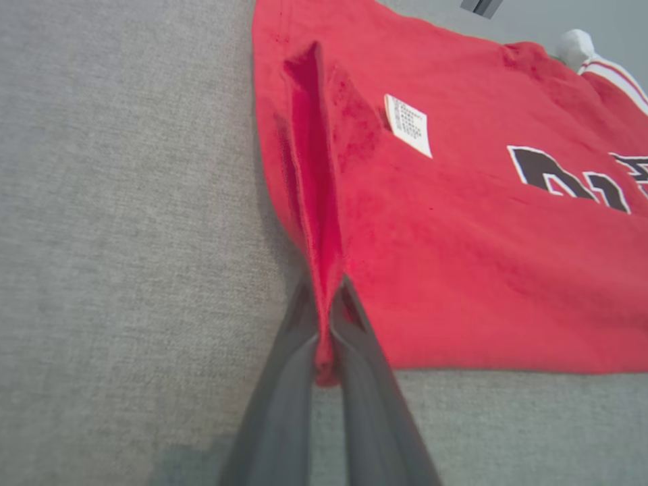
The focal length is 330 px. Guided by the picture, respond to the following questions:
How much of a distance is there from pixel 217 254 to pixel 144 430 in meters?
0.054

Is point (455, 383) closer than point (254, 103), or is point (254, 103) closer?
point (455, 383)

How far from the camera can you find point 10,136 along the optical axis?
0.113 metres

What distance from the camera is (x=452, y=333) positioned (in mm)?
118

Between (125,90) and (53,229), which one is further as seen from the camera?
(125,90)

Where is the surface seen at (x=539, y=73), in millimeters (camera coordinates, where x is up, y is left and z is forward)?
(119, -152, 226)

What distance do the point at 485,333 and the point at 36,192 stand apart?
0.161 m

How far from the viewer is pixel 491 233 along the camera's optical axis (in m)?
0.142

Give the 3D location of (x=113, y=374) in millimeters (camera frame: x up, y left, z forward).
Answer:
(-36, 58, 93)

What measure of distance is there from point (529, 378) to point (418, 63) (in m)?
0.173

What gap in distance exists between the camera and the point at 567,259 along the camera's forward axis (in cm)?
14.5

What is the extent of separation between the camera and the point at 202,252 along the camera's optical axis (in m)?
0.112

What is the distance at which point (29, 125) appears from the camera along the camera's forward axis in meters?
0.116

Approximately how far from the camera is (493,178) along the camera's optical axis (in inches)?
6.24

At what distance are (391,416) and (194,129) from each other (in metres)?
0.123

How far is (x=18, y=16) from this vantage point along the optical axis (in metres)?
0.139

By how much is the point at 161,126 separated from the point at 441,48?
0.177m

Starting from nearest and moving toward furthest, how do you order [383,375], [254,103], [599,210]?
1. [383,375]
2. [254,103]
3. [599,210]

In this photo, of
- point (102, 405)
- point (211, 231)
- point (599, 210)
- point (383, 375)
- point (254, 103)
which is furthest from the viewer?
point (599, 210)

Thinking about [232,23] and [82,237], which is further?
[232,23]

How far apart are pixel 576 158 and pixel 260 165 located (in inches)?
7.30

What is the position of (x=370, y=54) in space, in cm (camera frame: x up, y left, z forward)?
(10.5, -2.6, 18.3)

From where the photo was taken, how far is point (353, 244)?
12.0 centimetres
